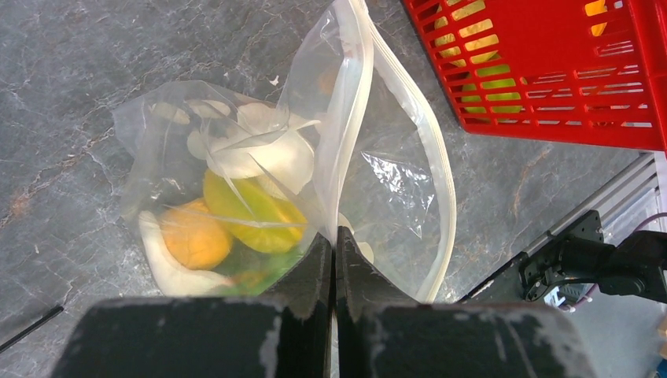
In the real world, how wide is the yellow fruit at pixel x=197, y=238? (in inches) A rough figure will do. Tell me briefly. The span of the yellow fruit at pixel x=197, y=238 from edge to edge is 2 in.
